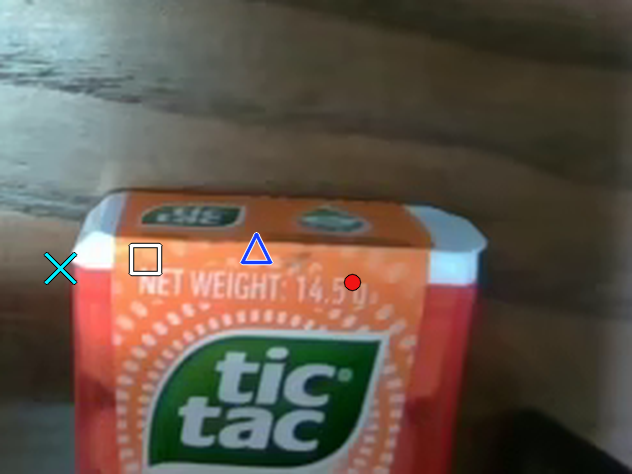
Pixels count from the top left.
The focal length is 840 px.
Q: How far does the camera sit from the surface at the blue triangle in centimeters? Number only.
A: 7.7
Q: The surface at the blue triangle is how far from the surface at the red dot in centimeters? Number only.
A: 0.9
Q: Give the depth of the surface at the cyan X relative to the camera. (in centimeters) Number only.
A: 9.2
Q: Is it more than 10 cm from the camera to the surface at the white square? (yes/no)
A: no
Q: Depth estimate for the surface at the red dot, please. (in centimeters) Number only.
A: 8.0
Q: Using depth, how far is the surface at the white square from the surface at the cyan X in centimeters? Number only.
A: 2.0
